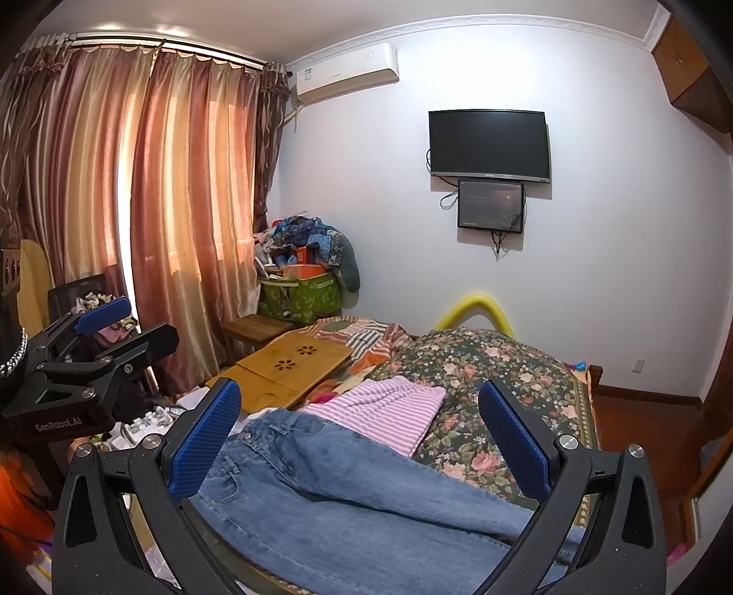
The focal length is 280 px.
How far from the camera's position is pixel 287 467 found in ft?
1.484

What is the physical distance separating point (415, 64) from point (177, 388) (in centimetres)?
265.8

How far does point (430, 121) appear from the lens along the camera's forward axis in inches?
57.13

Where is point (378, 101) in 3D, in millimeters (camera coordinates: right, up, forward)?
(121, 1431, 1633)

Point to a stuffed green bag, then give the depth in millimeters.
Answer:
[303,293], 1821 millimeters

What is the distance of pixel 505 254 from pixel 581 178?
2.311ft

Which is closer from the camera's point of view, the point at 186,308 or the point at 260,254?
the point at 186,308

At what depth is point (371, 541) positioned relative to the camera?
0.939ft

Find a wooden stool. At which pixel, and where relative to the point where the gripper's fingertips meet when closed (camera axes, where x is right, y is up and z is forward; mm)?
(257, 330), offset (-550, -105, 1296)

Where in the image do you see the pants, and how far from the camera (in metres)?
(344, 494), 0.381 metres

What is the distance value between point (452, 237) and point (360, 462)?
152.1 centimetres

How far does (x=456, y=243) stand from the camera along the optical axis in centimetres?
167.7

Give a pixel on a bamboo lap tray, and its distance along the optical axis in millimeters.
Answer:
[284,371], 972 millimeters

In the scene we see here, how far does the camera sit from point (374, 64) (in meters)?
1.416

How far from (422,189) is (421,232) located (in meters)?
0.287

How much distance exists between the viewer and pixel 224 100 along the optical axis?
1.537 m

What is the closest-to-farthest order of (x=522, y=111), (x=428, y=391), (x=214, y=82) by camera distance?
(x=428, y=391) < (x=522, y=111) < (x=214, y=82)

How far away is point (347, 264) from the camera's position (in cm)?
198.3

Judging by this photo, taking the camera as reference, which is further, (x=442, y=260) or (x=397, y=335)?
(x=442, y=260)

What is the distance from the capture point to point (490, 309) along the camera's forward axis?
164.6 cm

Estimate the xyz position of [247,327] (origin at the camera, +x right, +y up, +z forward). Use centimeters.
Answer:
(-62.6, -13.0, 147.4)
